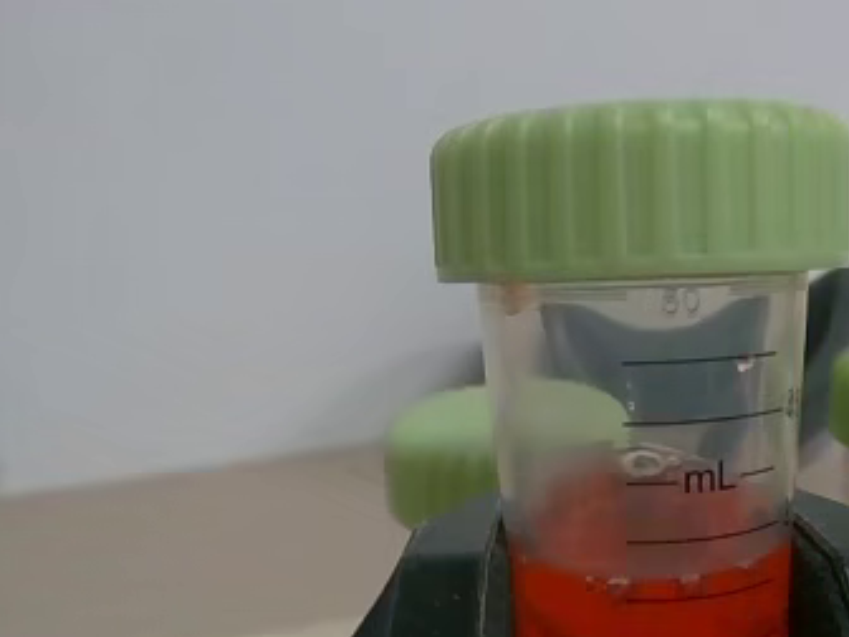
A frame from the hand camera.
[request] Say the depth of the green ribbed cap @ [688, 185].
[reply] About 6.7 centimeters
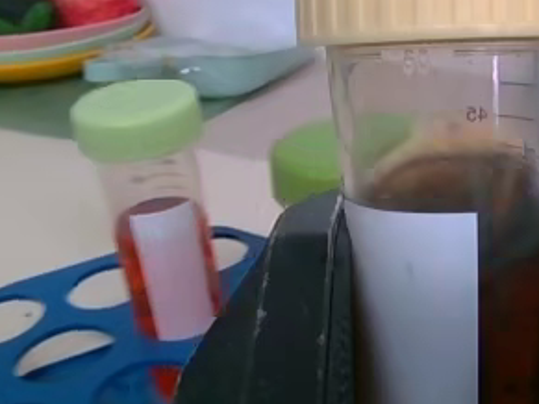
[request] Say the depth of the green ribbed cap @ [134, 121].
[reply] About 19.3 centimeters
